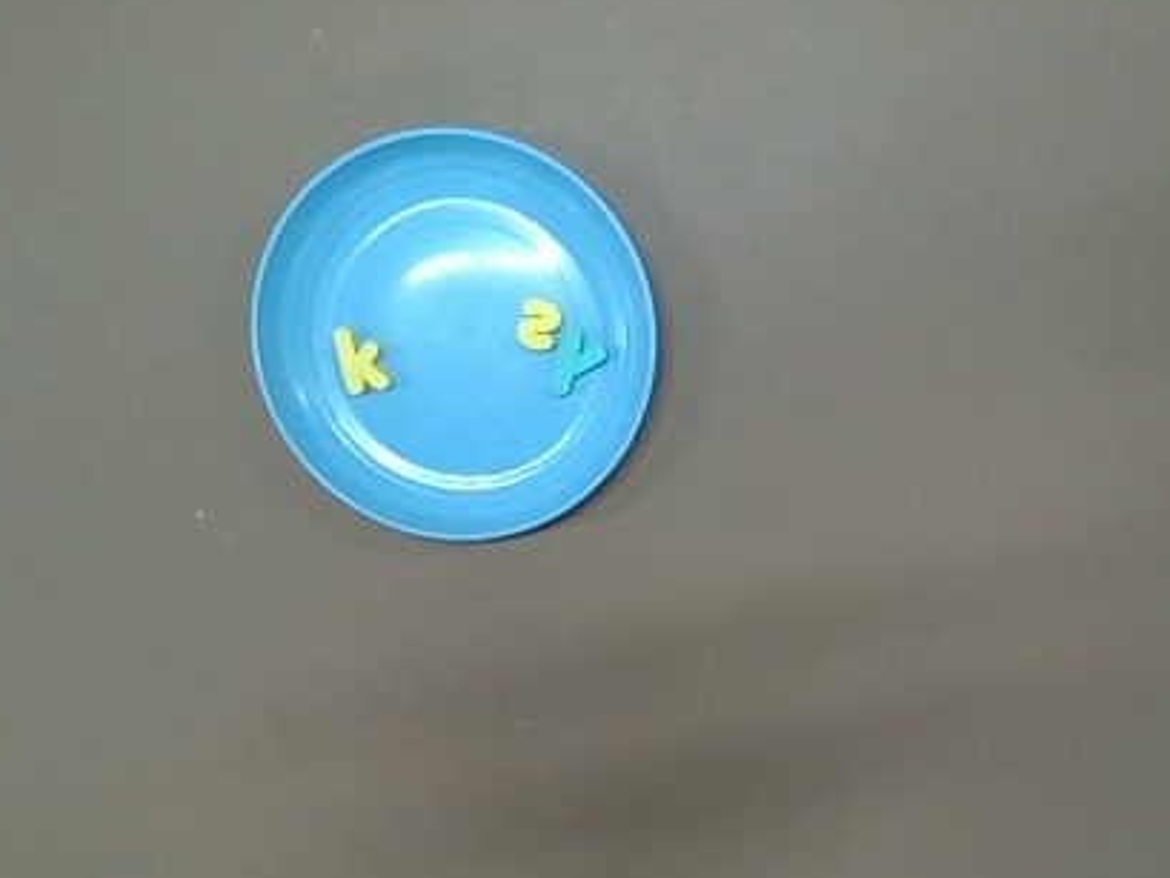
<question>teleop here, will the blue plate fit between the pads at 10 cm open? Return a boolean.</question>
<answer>False</answer>
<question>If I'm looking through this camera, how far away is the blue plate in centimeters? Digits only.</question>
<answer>56</answer>
